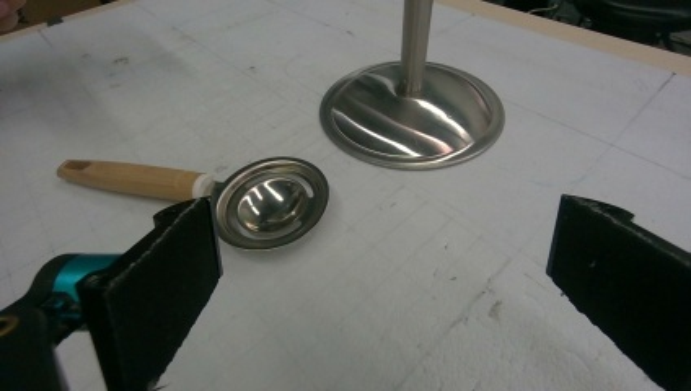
Tell me the width of the handle @ x=150, y=181 in the real world. [mm] Answer in a sentence.
The breadth of the handle @ x=150, y=181 is about 19 millimeters.
So how far away from us is the scoop @ x=269, y=201 in this picture in mm? Answer in a sentence.
From the lens, the scoop @ x=269, y=201 is about 226 millimeters away.
distance from camera to the handle @ x=150, y=181 in mm? Answer in a sentence.
As far as I can tell, the handle @ x=150, y=181 is 230 millimeters from the camera.
